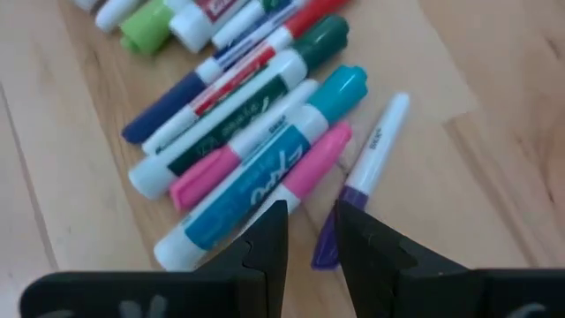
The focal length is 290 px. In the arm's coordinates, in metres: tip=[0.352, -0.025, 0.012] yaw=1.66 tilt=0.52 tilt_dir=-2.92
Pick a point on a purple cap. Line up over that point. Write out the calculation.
Purple cap: pixel (355, 196)
Going straight down, the gripper lands at: (310, 208)
Offset right in the picture ≈ 0.019 m
Offset up in the picture ≈ 0.005 m
Picture right, in the arm's axes = (cos(yaw), sin(yaw)) = (cos(1.66), sin(1.66)) = (-0.089, 0.996)
Picture up, in the arm's axes = (-sin(yaw), cos(yaw)) = (-0.996, -0.089)
Move = offset right · picture right + offset up · picture up = 0.019 · (-0.089, 0.996) + 0.005 · (-0.996, -0.089) = (-0.007, 0.018) m
New position = tip + move = (0.352, -0.025) + (-0.007, 0.018) = (0.345, -0.007) m
Length of the move = √((-0.007)² + 0.018²) = 0.019 m
Lined up before the move (within 0.02 m)? 0.019 < 0.02, so yes
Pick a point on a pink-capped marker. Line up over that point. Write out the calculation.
Pink-capped marker: pixel (310, 172)
Going straight down, the gripper lands at: (310, 208)
Offset right in the picture ≈ -0.001 m
Offset up in the picture ≈ 0.015 m
Picture right, in the arm's axes = (cos(yaw), sin(yaw)) = (cos(1.66), sin(1.66)) = (-0.089, 0.996)
Picture up, in the arm's axes = (-sin(yaw), cos(yaw)) = (-0.996, -0.089)
Move = offset right · picture right + offset up · picture up = -0.001 · (-0.089, 0.996) + 0.015 · (-0.996, -0.089) = (-0.015, -0.002) m
New position = tip + move = (0.352, -0.025) + (-0.015, -0.002) = (0.337, -0.027) m
Length of the move = √((-0.015)² + (-0.002)²) = 0.015 m
Lined up before the move (within 0.02 m)? 0.015 < 0.02, so yes
